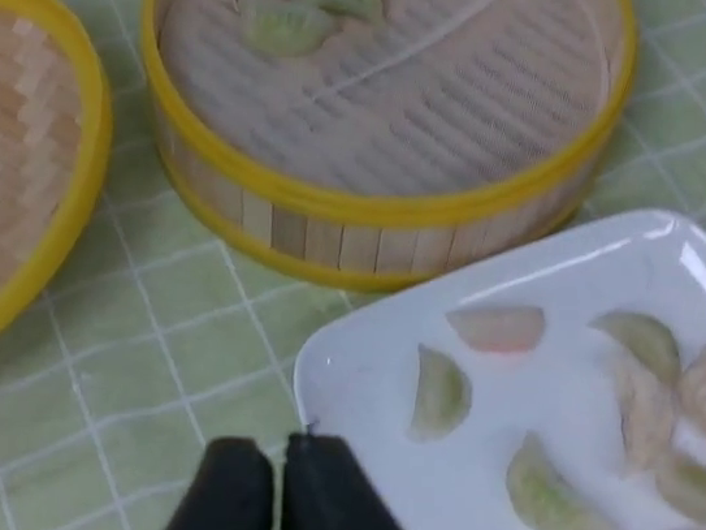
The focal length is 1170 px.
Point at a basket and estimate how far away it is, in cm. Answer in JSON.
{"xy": [377, 159], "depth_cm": 61.8}
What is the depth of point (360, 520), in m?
0.10
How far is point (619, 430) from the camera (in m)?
0.55
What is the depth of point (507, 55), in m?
0.66
